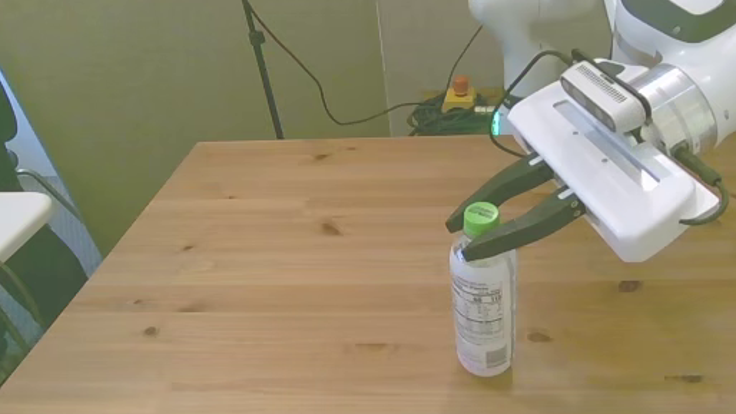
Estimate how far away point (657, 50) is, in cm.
48.3
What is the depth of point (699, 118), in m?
0.44
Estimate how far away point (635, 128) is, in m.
0.45
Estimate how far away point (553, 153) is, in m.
0.47
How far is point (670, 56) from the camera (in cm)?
47.0
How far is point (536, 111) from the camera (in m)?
0.52
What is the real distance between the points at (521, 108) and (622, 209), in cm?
16.3
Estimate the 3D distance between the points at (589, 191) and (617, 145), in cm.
5.4
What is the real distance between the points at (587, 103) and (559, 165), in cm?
7.0
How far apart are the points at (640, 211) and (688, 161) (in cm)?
6.8
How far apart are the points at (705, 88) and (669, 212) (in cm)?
11.6
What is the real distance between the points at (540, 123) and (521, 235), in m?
0.11
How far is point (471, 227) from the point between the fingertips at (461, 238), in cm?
2.1
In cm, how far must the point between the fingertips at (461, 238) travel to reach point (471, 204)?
3.1
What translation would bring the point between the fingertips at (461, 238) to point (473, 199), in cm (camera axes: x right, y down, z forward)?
1.0, -3.2, 1.1
